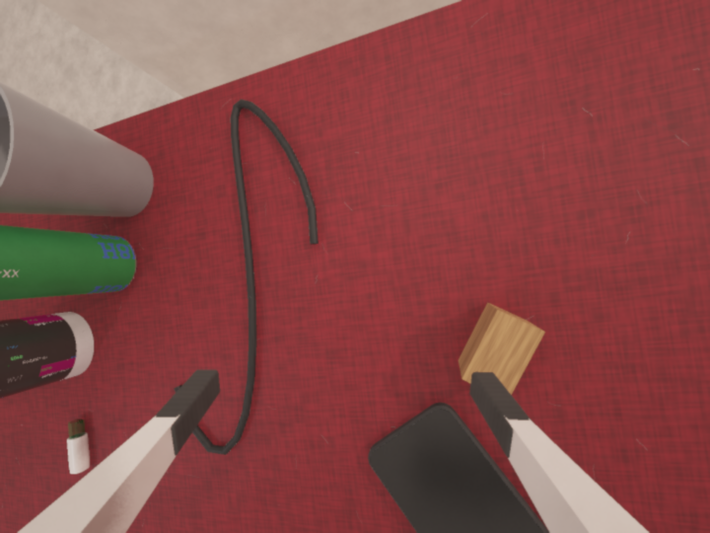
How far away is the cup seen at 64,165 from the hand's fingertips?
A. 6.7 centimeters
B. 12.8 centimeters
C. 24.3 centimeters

C.

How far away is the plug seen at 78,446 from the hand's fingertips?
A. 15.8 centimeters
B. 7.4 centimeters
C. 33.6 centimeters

C.

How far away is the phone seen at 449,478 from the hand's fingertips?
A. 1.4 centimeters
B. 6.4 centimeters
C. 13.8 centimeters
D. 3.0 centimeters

C.

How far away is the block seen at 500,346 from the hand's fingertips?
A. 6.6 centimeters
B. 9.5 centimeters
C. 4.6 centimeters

B.

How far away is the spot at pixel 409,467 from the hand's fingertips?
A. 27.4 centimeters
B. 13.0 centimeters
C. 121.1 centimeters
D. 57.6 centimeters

B.

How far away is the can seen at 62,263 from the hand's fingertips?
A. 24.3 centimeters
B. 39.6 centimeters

A.

